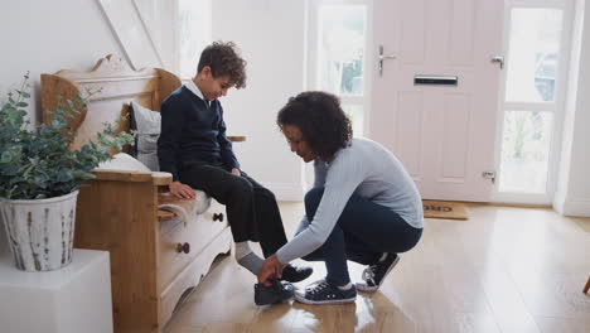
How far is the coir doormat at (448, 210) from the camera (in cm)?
412.3
